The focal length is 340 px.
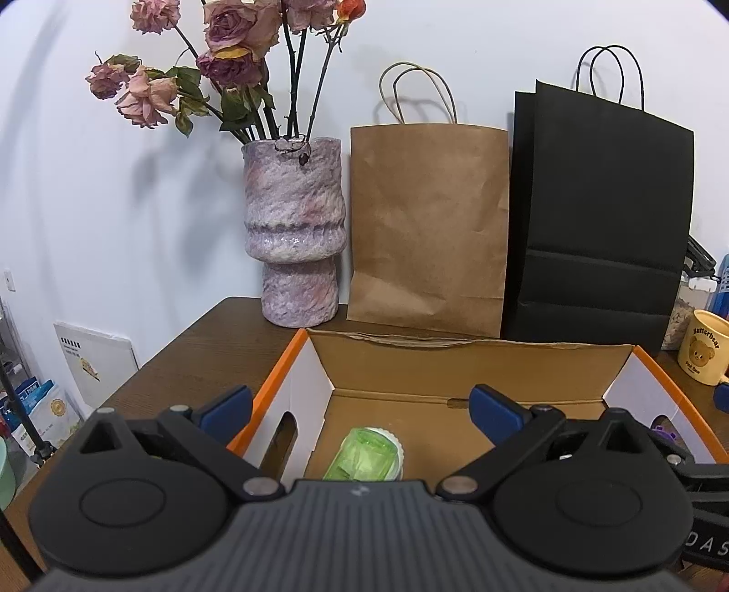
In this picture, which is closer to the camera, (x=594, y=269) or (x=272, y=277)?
(x=594, y=269)

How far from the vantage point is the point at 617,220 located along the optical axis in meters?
0.311

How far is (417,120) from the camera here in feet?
1.355

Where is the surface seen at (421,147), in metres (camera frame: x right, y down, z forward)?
(0.072, -0.191, 0.380)

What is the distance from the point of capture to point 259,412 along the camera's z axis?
193mm

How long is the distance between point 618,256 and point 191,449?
0.445 m

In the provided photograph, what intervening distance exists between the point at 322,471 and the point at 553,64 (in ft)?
1.848

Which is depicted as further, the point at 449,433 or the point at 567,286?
the point at 567,286

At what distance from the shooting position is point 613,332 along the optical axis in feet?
1.166

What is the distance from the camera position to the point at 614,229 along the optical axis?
0.315m

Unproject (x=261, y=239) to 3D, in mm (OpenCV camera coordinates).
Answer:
(-119, -76, 385)

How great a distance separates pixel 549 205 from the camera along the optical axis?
1.069 feet

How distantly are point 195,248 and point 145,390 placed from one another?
1.056ft

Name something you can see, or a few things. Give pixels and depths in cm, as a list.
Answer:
- black paper bag (601, 218): 31.6 cm
- brown paper bag (428, 218): 40.1 cm
- green translucent bottle (364, 458): 17.4 cm
- open cardboard box (455, 364): 28.8 cm
- dark wooden counter (191, 355): 37.2 cm

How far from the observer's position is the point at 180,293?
59.7 cm

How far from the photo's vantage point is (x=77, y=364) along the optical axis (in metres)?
0.782

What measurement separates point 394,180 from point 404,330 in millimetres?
191

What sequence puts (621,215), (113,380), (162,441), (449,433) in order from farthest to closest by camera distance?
1. (113,380)
2. (621,215)
3. (449,433)
4. (162,441)
